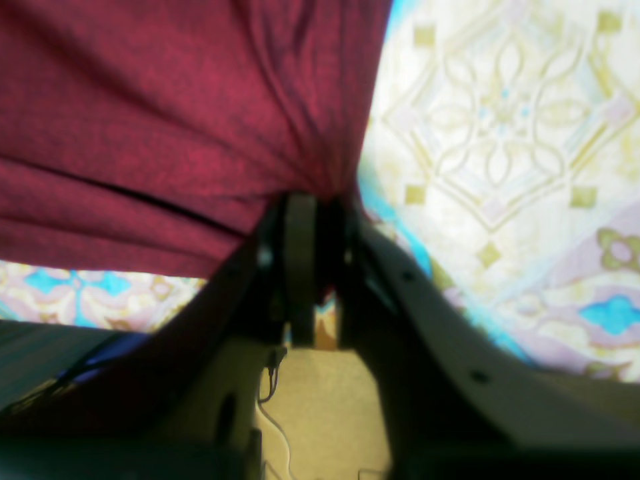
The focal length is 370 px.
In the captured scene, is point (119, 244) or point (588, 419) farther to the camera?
point (119, 244)

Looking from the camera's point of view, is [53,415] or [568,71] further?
[568,71]

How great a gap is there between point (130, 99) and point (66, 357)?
0.375m

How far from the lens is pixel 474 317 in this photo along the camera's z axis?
0.135 meters

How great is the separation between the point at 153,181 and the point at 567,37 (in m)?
0.147

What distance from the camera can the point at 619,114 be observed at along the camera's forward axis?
0.112m

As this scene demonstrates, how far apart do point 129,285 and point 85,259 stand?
2.4 cm

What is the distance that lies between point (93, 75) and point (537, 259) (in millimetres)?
172

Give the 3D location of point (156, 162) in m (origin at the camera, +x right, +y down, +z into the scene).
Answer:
(-0.062, -0.029, 0.137)

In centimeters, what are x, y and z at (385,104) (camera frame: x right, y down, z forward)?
(2.2, -4.7, 12.6)

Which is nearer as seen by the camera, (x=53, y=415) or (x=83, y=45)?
(x=53, y=415)

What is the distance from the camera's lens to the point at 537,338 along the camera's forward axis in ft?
0.430

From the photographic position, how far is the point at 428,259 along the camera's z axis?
135mm

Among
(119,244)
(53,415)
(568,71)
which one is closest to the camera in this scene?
(53,415)

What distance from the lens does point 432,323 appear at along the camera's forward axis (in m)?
0.067

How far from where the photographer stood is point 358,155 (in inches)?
4.89

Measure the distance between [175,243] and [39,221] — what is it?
65 millimetres

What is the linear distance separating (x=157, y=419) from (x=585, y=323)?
13.8 centimetres

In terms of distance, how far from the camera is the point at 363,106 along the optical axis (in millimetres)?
119

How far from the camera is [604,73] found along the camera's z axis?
0.363 feet

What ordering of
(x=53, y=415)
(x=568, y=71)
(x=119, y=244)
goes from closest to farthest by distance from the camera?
(x=53, y=415) < (x=568, y=71) < (x=119, y=244)

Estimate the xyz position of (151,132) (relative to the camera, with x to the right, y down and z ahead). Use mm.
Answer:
(-63, -40, 135)

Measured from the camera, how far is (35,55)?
138 millimetres
